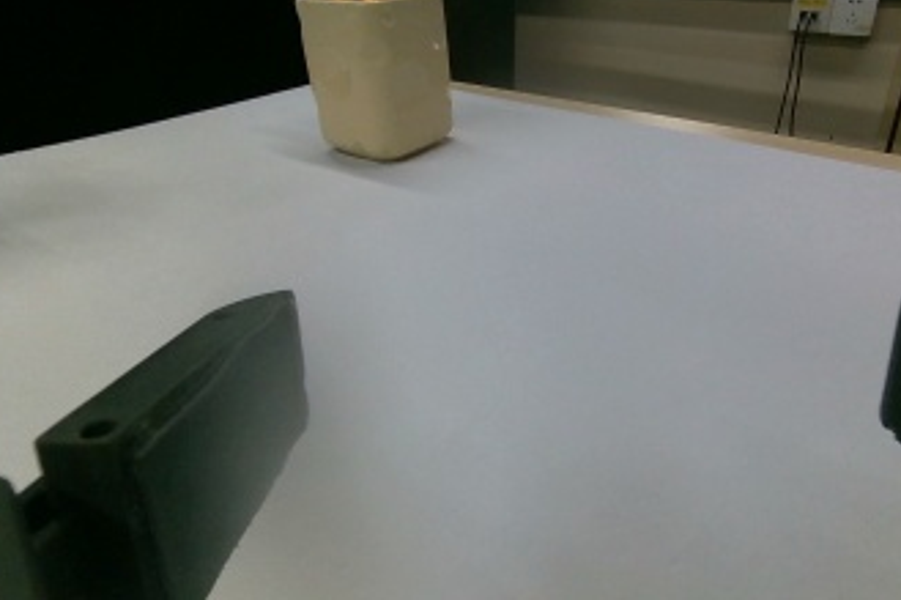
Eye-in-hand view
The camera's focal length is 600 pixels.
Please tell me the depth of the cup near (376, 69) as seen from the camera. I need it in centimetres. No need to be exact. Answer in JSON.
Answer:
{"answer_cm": 39}
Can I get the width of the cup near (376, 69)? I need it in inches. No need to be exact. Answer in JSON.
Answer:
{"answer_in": 4}
